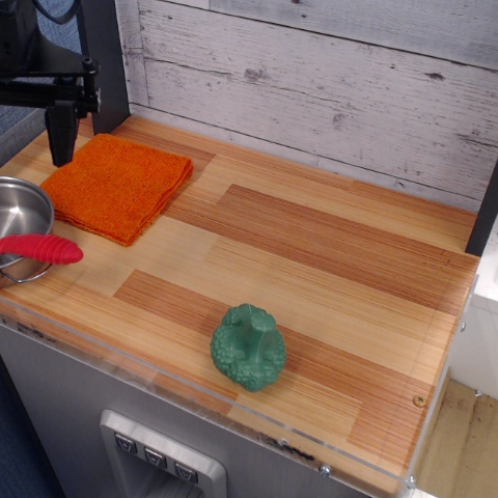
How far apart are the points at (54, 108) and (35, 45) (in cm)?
3.6
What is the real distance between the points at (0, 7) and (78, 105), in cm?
7.1
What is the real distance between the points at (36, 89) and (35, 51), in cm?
2.0
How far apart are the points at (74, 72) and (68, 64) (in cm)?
0.7
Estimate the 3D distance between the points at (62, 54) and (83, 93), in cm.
2.3
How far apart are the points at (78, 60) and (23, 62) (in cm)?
2.9
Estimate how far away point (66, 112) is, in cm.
34.1
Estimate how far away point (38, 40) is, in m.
0.343
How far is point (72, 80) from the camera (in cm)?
34.2
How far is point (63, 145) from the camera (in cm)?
36.1
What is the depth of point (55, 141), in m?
0.358
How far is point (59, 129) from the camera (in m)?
0.350
